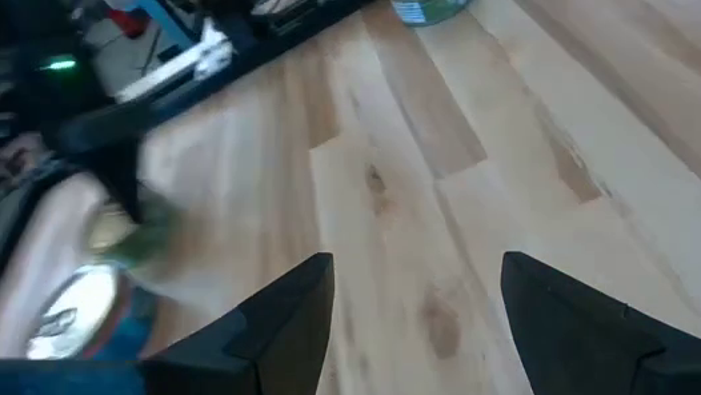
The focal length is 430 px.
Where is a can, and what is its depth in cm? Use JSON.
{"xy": [92, 326], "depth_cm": 30.0}
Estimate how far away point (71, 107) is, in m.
0.315
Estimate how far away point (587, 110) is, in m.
0.282
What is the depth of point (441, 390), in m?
0.217
